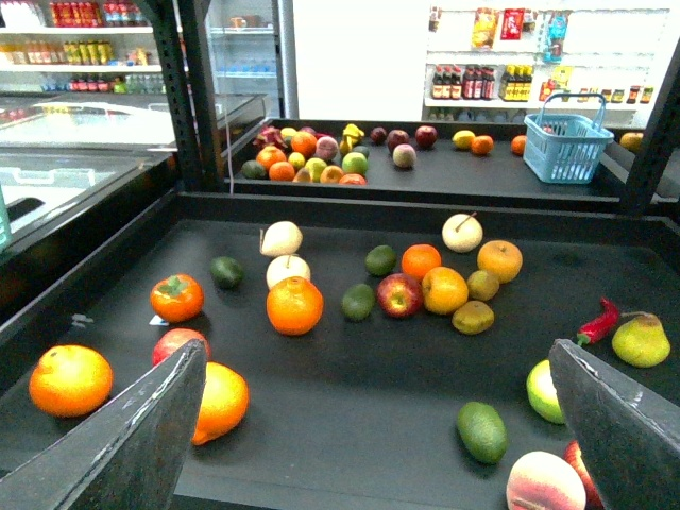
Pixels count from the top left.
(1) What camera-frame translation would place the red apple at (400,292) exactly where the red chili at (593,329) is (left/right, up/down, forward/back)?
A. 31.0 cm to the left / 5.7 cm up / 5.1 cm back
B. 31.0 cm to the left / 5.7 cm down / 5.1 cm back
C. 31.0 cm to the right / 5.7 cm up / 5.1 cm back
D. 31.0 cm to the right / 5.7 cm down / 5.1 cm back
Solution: D
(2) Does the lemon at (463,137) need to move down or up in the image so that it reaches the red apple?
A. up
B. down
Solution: B
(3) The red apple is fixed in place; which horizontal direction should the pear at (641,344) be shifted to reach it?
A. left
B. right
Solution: A
